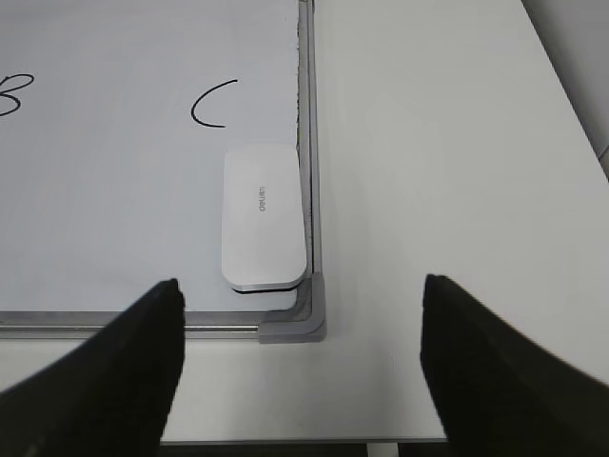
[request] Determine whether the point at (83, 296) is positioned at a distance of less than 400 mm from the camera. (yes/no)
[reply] yes
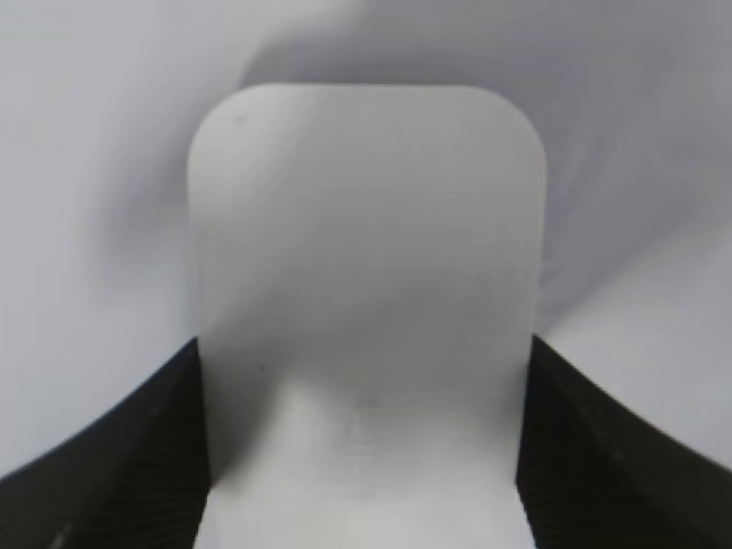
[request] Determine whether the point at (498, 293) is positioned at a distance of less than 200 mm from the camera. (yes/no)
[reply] yes
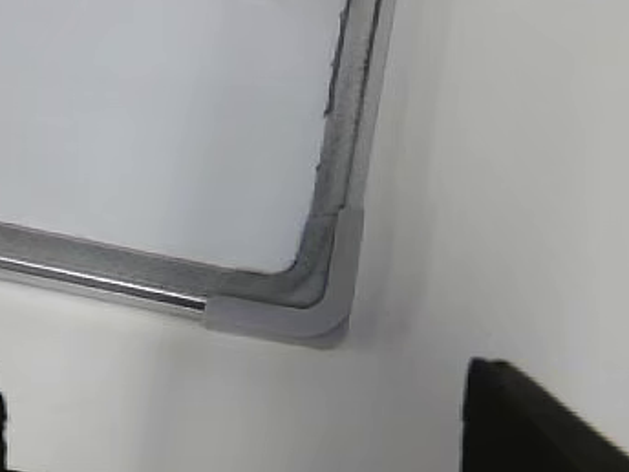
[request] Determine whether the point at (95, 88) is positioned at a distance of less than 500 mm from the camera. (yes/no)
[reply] yes
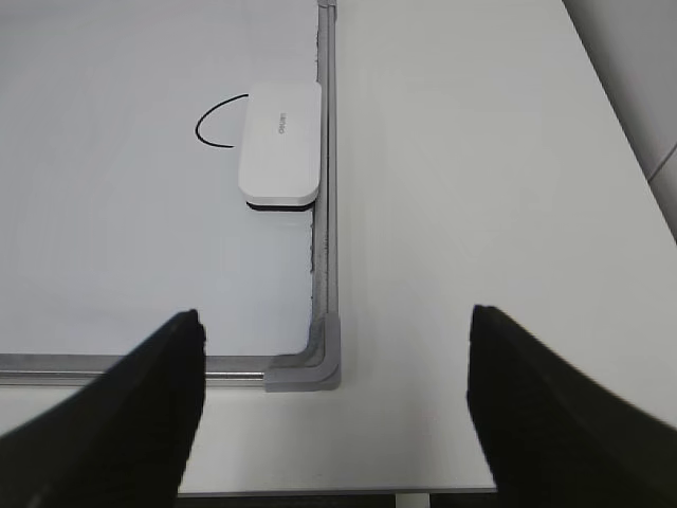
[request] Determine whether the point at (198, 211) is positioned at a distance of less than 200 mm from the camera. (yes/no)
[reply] no
